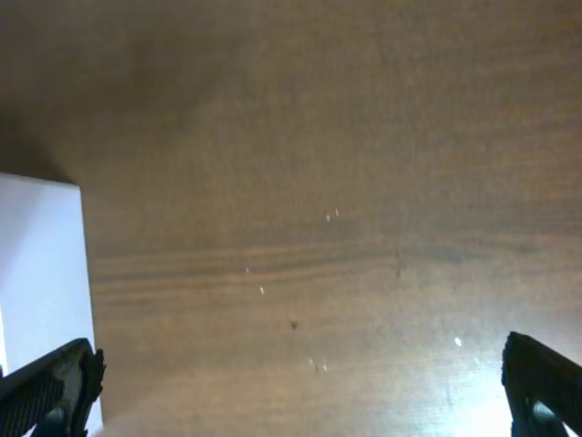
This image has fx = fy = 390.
Can you tell how far the surface at [392, 81] is from the camera? 30.0 centimeters
I'd like to know the distance between the surface at [578, 145] and the surface at [479, 108]. 7.7 centimeters
What's the 3D distance the surface at [281, 192] to the surface at [392, 81]? 11.9 centimeters
what is distance of the surface at [455, 193] to the camera 29.6 centimeters
Find the distance between the surface at [570, 262] and the camera. 29.0 centimeters
Please report the distance between the lens and the surface at [281, 192]. 30.2 centimeters
